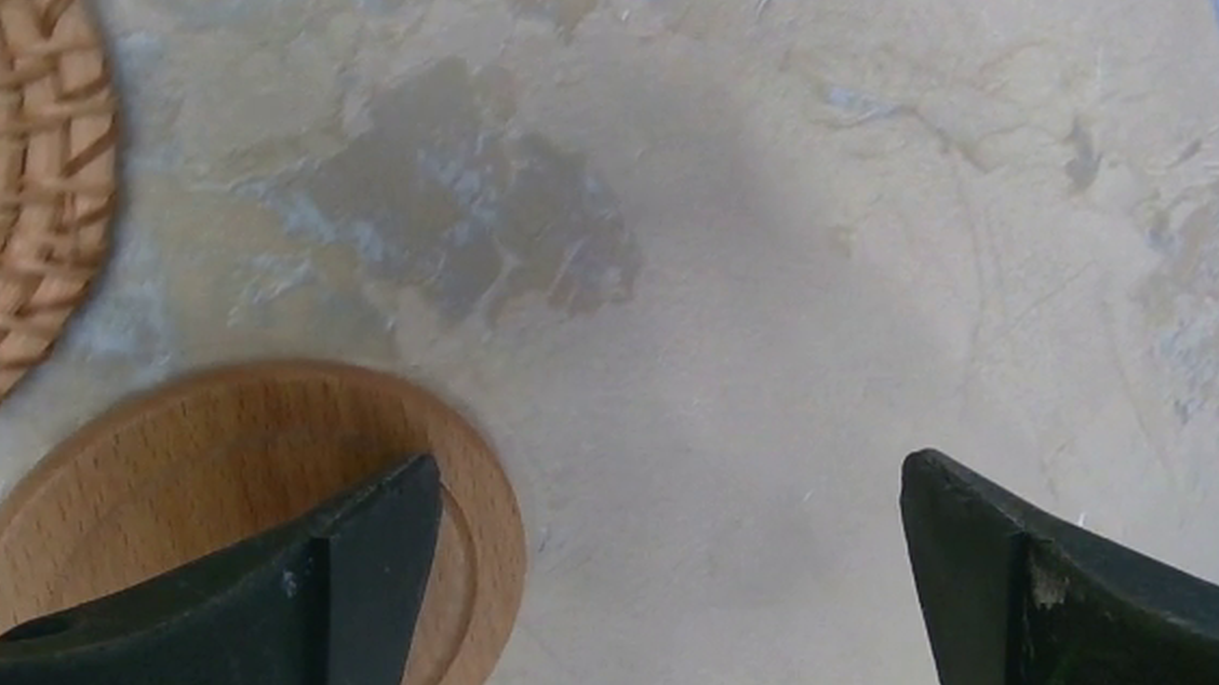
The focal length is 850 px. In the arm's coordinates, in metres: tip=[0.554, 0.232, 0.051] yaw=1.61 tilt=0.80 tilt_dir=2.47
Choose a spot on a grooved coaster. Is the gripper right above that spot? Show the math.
Grooved coaster: pixel (219, 457)
Spot straight below the gripper: (580, 412)
Error right in the picture ~ -0.067 m
Error up in the picture ~ 0.008 m (as if seen from straight overhead; perspective puts the point's pixel below the landing spot)
Picture right, in the arm's axes = (cos(yaw), sin(yaw)) = (cos(1.61), sin(1.61)) = (-0.039, 0.999)
Picture up, in the arm's axes = (-sin(yaw), cos(yaw)) = (-0.999, -0.039)
Move = error right * picture right + error up * picture up = -0.067 * (-0.039, 0.999) + 0.008 * (-0.999, -0.039) = (-0.005, -0.067) m
Goal = tip + move = (0.554, 0.232) + (-0.005, -0.067) = (0.549, 0.165) m
Length of the move = sqrt((-0.005)**2 + (-0.067)**2) = 0.067 m
Lined up (within 0.02 m)? 0.067 >= 0.02, so no
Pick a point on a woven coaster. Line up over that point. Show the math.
Woven coaster: pixel (42, 104)
Spot straight below the gripper: (580, 412)
Error right in the picture ~ -0.080 m
Error up in the picture ~ 0.061 m
Picture right, in the arm's axes = (cos(yaw), sin(yaw)) = (cos(1.61), sin(1.61)) = (-0.039, 0.999)
Picture up, in the arm's axes = (-sin(yaw), cos(yaw)) = (-0.999, -0.039)
Move = error right * picture right + error up * picture up = -0.080 * (-0.039, 0.999) + 0.061 * (-0.999, -0.039) = (-0.058, -0.082) m
Goal = tip + move = (0.554, 0.232) + (-0.058, -0.082) = (0.496, 0.150) m
Length of the move = sqrt((-0.058)**2 + (-0.082)**2) = 0.100 m
Lined up before moving (within 0.02 m)? 0.100 >= 0.02, so no
